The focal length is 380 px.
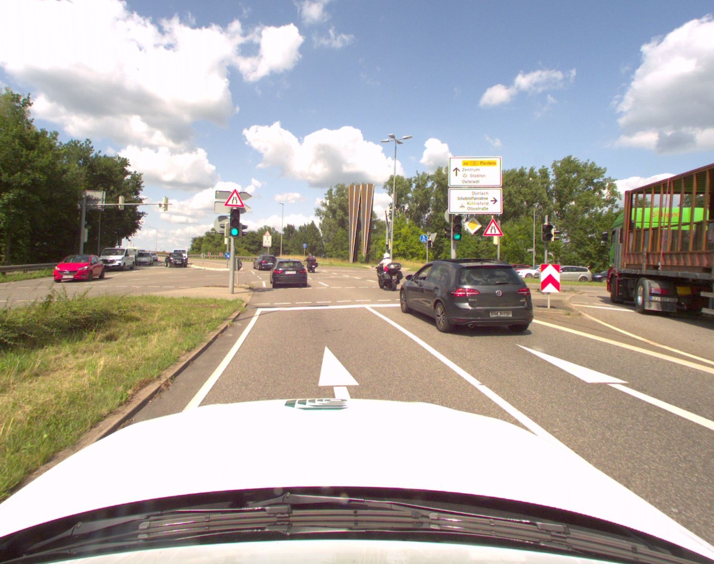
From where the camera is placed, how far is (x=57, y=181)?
25.0m

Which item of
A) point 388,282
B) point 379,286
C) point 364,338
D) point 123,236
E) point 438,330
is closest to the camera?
point 364,338

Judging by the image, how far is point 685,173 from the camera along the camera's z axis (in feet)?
35.6

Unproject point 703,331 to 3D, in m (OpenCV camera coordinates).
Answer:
(7.50, 1.02, 9.53)

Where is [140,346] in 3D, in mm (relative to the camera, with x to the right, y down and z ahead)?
(-3347, 992, 5580)

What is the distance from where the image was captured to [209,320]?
836 centimetres

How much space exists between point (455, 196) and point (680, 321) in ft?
28.0

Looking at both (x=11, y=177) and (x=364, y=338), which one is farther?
(x=11, y=177)

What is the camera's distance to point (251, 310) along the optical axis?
11.1 metres

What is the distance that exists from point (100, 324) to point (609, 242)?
18.0 m

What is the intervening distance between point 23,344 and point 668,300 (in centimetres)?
1472

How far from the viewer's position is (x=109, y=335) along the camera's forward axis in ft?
19.7

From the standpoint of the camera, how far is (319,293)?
52.9 ft

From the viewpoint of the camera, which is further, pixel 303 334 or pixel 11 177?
pixel 11 177

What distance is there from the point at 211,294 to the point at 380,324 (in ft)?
27.0

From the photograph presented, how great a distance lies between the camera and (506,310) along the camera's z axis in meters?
7.22

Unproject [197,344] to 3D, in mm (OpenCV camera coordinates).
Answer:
(-2670, 1031, 6149)

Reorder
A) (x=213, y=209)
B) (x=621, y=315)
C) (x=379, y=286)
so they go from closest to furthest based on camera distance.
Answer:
(x=621, y=315)
(x=213, y=209)
(x=379, y=286)

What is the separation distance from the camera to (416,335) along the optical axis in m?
7.57

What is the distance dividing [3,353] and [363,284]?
1715 cm

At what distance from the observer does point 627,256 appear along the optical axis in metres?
13.6

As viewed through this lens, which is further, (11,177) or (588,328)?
(11,177)

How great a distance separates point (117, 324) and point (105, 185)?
34688 millimetres
